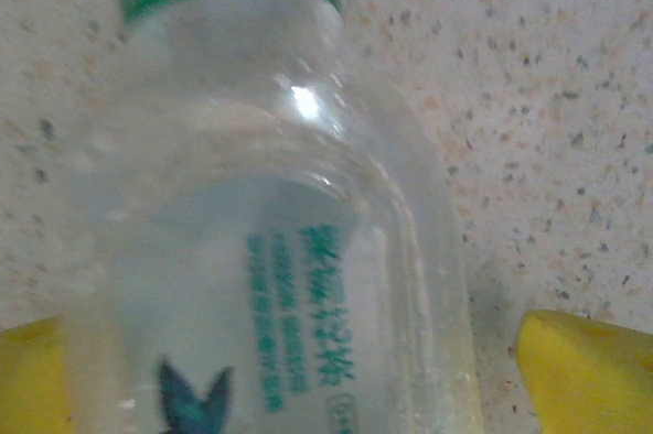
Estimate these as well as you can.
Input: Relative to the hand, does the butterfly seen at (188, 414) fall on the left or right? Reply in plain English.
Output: Horizontally, the butterfly seen at (188, 414) is offset from the gripper to the left.
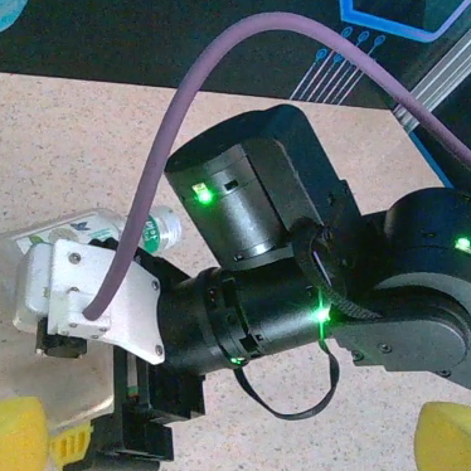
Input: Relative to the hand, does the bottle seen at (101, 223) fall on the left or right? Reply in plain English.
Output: Horizontally, the bottle seen at (101, 223) is offset from the gripper to the left.
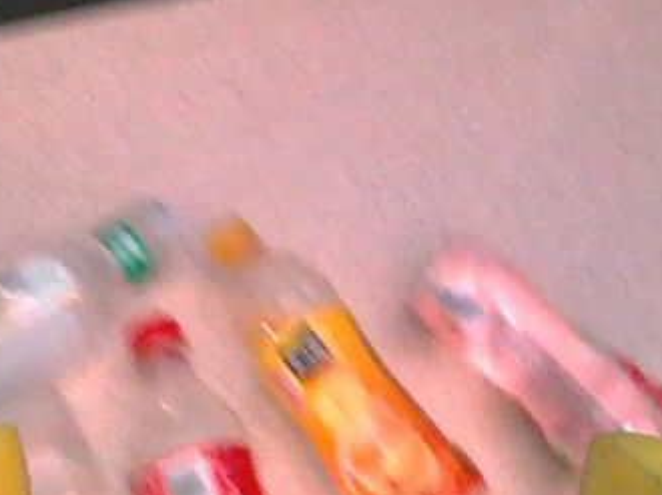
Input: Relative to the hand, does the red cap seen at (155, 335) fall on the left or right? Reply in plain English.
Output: Horizontally, the red cap seen at (155, 335) is offset from the gripper to the left.
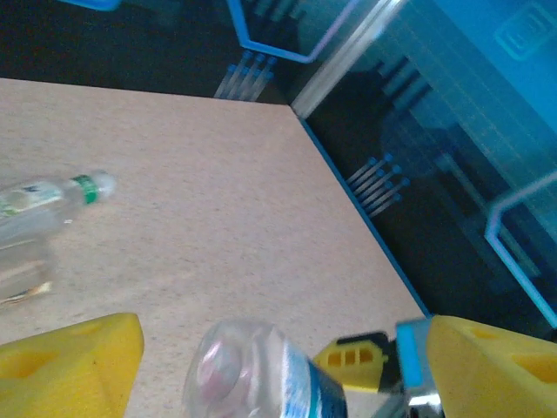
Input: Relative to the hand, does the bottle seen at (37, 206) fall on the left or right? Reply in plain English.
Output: Horizontally, the bottle seen at (37, 206) is offset from the gripper to the left.
